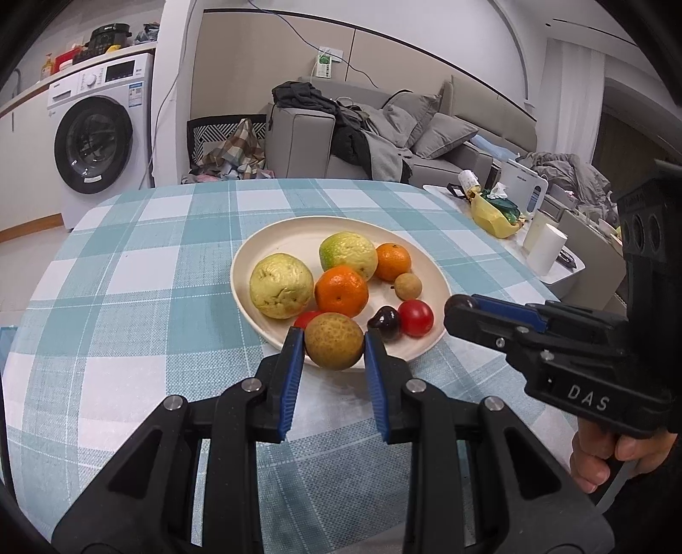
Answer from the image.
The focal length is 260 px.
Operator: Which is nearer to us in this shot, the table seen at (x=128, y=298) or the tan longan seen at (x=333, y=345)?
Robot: The tan longan.
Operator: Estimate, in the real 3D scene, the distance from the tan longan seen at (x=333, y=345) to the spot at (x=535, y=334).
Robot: 99 mm.
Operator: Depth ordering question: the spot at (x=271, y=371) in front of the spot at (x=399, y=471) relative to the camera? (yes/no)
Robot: Yes.
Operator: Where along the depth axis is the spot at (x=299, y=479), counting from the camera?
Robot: 109 mm.
